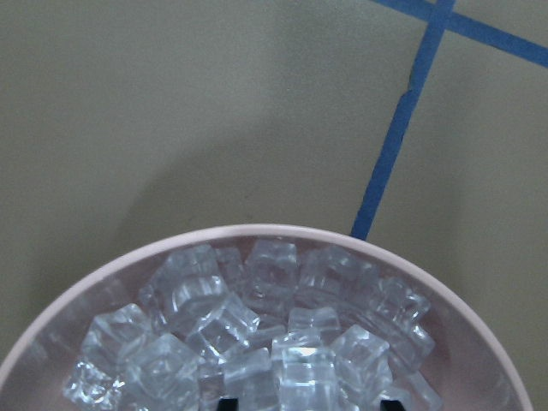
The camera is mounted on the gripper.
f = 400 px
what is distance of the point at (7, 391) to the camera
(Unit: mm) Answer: 135
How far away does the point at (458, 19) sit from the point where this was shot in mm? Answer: 218
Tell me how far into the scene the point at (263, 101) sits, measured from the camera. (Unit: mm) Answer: 220
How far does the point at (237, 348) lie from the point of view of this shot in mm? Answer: 176
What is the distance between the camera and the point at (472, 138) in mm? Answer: 225
